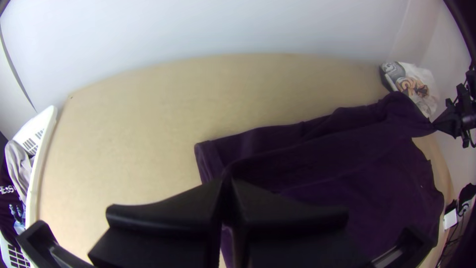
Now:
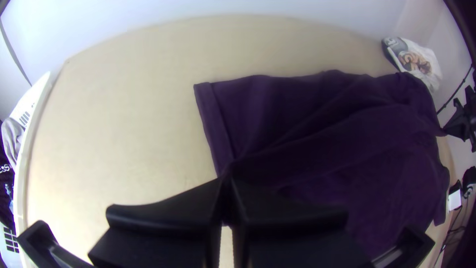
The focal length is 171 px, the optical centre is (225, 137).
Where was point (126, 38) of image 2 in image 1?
[127, 80]
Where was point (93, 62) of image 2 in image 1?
[96, 105]
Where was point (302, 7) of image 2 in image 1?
[300, 38]
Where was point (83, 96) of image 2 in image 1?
[88, 144]
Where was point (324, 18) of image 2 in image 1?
[322, 48]
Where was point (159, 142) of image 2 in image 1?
hidden
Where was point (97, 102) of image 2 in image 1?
[103, 155]
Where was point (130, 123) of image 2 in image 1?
[138, 183]
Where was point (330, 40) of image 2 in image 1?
[328, 78]
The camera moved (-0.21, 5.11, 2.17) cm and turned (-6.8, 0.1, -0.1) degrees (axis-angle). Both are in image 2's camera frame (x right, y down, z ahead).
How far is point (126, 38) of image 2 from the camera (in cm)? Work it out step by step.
Match in image 1: (127, 80)
Lens distortion: too large to triangulate
Estimated depth: about 27.0 cm
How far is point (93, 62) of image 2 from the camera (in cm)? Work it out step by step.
Match in image 1: (96, 105)
Lens distortion: too large to triangulate
Estimated depth: about 23.5 cm
